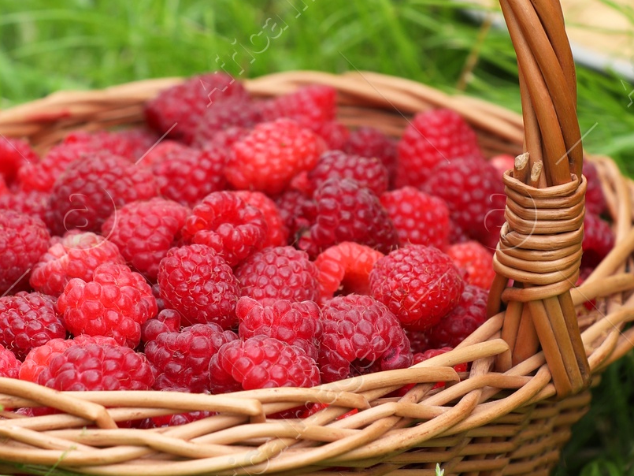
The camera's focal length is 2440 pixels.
- What's the span of the raspberry located at x=89, y=366 along its longest direction?
A) 0.027 metres
B) 0.042 metres
C) 0.066 metres
D) 0.104 metres
- A
- Let me know the depth of the wicker basket located at x=250, y=454.
A) 0.482 metres
B) 0.957 metres
- A
- depth from camera for the woven basket rim located at x=225, y=419
A) 1.065 metres
B) 0.104 metres
C) 0.491 metres
D) 0.226 metres
- C
- Estimate the distance between the camera and the pile of raspberries located at x=189, y=253.
A) 0.538 metres
B) 0.326 metres
C) 0.886 metres
D) 0.198 metres
- A
